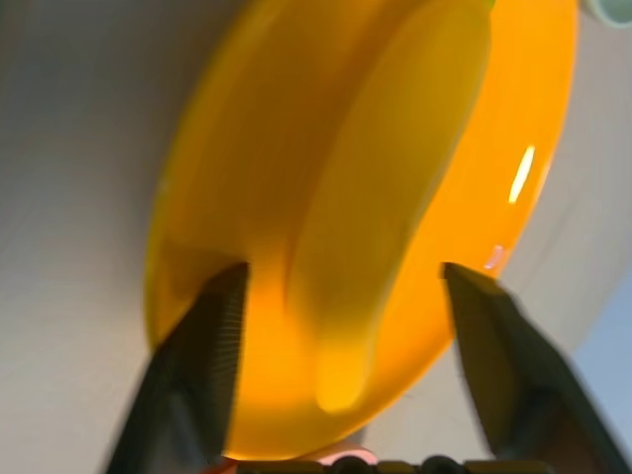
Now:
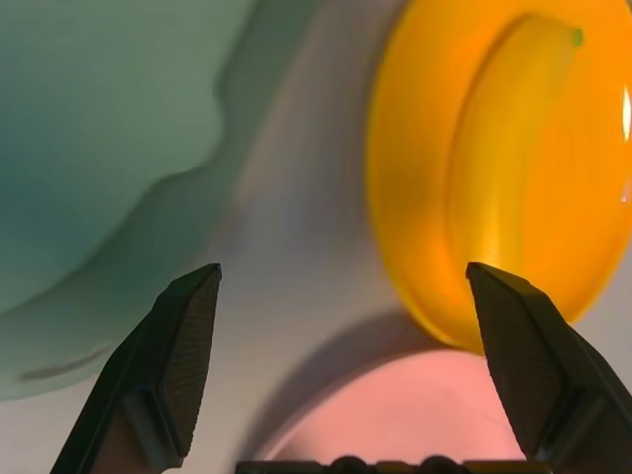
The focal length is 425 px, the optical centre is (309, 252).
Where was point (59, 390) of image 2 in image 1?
out of view
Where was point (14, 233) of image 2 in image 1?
out of view
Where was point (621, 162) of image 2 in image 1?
[524, 198]
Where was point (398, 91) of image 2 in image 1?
[226, 188]
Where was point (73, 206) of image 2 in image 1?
out of view
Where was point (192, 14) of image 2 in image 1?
out of view
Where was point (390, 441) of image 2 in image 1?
out of view
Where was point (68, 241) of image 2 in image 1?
out of view
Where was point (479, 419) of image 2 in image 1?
out of view
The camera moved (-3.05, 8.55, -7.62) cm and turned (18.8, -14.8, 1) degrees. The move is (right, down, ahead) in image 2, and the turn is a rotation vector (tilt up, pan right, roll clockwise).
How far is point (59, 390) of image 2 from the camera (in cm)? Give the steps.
In image 1: out of view, so can't triangulate
Depth: about 14.8 cm
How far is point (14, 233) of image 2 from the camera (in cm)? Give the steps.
In image 1: out of view, so can't triangulate
Depth: about 13.2 cm
